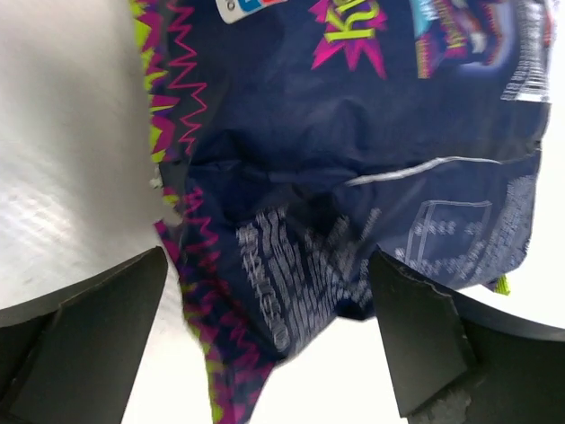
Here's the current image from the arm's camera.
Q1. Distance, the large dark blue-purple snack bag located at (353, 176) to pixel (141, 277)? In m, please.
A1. 0.080

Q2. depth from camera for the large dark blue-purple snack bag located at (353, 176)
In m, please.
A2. 0.118

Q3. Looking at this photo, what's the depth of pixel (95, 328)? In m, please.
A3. 0.091

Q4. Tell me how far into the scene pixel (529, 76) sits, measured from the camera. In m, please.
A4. 0.138

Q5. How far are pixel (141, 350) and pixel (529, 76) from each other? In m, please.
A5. 0.179

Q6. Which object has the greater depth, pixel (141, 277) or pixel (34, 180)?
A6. pixel (34, 180)

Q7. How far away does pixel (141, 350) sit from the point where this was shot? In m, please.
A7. 0.122

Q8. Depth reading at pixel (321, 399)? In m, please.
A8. 0.247

